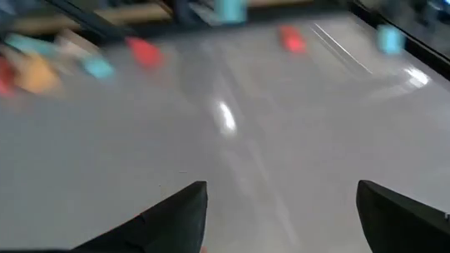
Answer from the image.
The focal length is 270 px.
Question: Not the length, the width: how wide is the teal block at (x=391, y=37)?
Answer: 0.044 m

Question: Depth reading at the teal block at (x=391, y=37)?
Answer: 0.467 m

